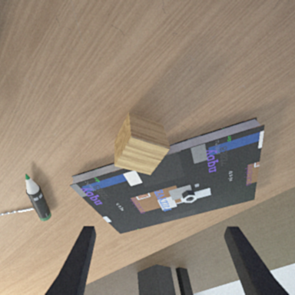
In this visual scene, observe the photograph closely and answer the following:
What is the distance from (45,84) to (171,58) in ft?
0.334

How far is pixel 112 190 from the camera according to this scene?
0.229 meters

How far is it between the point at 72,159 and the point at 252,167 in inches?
8.26

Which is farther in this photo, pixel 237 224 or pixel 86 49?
pixel 237 224

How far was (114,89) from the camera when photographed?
16.0 cm

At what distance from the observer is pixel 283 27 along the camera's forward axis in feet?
0.478

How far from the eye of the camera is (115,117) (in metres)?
0.178

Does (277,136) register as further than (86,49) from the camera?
Yes

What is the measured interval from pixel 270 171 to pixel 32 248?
0.418 metres

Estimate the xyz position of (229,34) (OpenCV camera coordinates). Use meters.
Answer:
(0.060, -0.084, 0.144)

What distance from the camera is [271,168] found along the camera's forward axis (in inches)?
10.39

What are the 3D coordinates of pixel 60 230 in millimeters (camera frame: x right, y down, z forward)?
(-146, 139, 310)

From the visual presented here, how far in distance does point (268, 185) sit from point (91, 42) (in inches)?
11.89

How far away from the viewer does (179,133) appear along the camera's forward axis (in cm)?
20.2

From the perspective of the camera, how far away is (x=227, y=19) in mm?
137

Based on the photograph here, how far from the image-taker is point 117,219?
0.278 meters
